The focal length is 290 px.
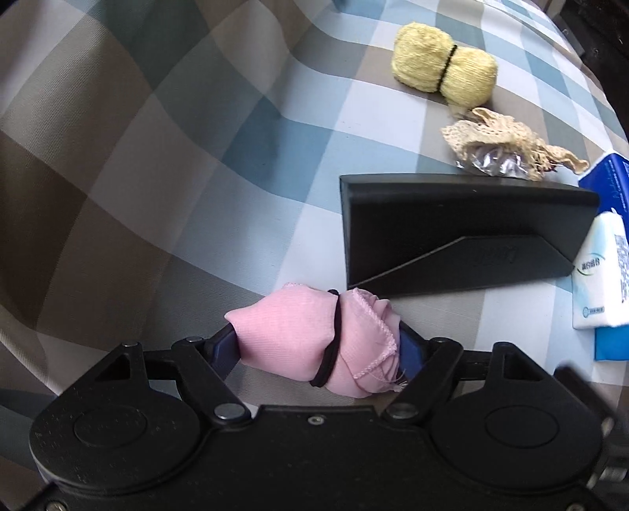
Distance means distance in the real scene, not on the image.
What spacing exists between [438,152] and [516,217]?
82 mm

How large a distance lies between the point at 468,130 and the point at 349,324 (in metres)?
0.13

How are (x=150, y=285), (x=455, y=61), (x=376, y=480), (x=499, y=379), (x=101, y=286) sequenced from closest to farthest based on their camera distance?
1. (x=376, y=480)
2. (x=499, y=379)
3. (x=101, y=286)
4. (x=150, y=285)
5. (x=455, y=61)

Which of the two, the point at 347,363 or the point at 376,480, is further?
the point at 347,363

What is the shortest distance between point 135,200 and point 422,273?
0.469 feet

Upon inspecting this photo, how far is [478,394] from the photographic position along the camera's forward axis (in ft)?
0.20

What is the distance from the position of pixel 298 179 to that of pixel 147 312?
4.62 inches

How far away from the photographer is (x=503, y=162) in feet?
0.49

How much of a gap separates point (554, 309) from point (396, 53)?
8.48 inches

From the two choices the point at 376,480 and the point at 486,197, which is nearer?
the point at 376,480

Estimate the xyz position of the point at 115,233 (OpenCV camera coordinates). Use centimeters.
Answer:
(-9.0, -1.0, 10.8)

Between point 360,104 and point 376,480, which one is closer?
point 376,480

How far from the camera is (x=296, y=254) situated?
0.535 ft

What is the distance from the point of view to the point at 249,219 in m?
0.16

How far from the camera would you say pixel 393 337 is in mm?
117

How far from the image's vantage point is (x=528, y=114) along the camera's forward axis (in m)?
0.19

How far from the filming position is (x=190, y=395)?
66 mm

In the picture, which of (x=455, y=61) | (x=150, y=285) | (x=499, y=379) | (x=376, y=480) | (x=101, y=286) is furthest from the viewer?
(x=455, y=61)

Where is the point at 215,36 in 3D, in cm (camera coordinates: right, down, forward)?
(-6.1, -13.2, 13.2)

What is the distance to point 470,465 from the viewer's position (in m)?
0.04

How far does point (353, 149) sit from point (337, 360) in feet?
0.43

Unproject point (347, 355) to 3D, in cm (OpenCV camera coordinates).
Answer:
(1.2, 4.0, 11.6)

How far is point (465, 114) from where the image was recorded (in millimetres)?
174
